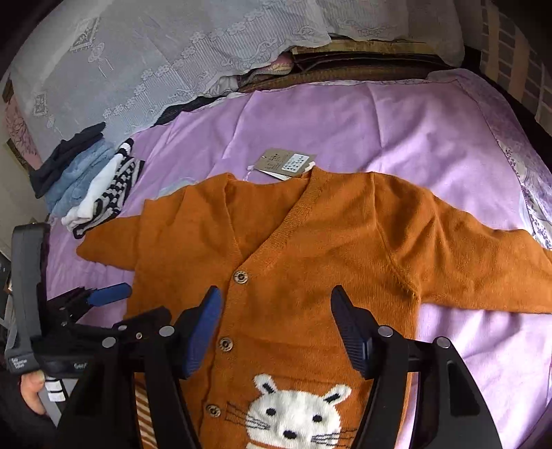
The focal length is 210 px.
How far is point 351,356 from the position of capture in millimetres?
73

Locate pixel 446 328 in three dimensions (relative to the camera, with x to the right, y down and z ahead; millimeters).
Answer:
(137, 76, 118)

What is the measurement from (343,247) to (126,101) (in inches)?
32.54

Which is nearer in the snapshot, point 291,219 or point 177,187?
point 291,219

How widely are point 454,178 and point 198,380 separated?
358mm

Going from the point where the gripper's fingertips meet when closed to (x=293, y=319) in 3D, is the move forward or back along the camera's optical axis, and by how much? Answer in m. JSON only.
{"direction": "forward", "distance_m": 0.031}

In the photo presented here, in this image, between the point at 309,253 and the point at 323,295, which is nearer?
the point at 323,295

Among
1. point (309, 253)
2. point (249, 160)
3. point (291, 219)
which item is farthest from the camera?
point (249, 160)

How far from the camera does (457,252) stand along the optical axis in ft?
0.464

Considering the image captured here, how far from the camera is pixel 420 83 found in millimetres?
290

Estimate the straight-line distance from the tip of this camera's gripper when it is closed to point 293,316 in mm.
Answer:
45

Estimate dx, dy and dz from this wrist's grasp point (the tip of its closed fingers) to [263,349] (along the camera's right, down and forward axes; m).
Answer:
(-0.012, 0.055, 0.023)

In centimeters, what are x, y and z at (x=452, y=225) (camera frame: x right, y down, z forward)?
(17.3, -0.9, 15.6)

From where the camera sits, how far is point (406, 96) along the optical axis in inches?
11.01

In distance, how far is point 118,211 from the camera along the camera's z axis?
365mm

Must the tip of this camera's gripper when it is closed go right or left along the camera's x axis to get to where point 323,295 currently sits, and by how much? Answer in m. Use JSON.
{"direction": "right", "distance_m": 0.036}

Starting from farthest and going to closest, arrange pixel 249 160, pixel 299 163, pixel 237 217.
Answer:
pixel 249 160, pixel 299 163, pixel 237 217

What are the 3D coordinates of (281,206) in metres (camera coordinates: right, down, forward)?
(0.005, -0.031, 0.234)

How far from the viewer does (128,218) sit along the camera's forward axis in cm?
32.7

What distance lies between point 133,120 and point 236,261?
73.8 cm

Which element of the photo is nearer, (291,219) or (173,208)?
(291,219)

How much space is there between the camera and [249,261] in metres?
0.199

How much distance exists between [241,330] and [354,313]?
0.375 ft

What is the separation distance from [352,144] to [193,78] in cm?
55.3

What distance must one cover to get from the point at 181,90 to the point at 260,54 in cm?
28.6

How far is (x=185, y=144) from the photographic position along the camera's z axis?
0.425 meters

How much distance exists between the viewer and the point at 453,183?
18.8 centimetres
